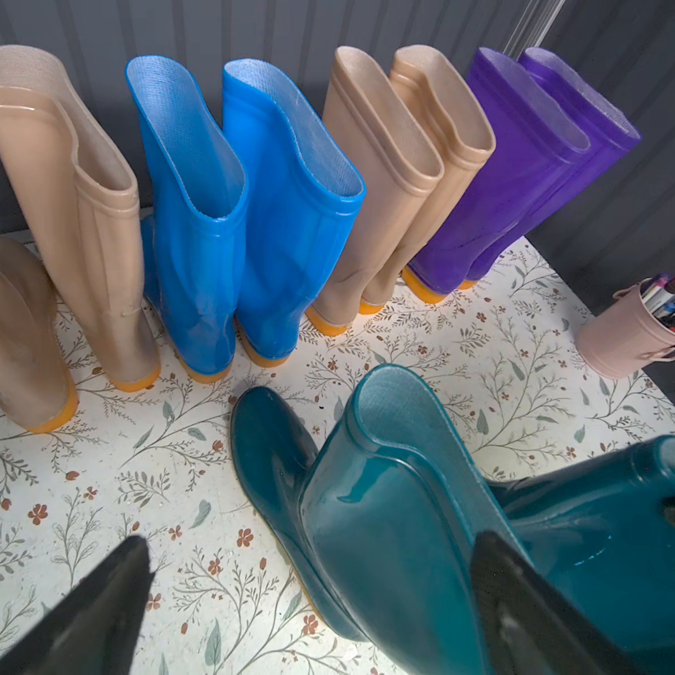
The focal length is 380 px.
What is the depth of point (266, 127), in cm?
30.3
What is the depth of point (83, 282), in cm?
32.8
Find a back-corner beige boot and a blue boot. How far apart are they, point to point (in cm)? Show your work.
Back-corner beige boot: pixel (36, 120), depth ≈ 25.7 cm
Blue boot: pixel (193, 233), depth ≈ 23.6 cm
Gap in the image plane ≈ 13.8 cm
Depth gap = 25.7 − 23.6 = 2.1 cm
Total distance = √(gap in the image plane² + depth gap²) = √(13.8² + 2.1²) = 14.0 cm
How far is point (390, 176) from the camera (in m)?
0.303
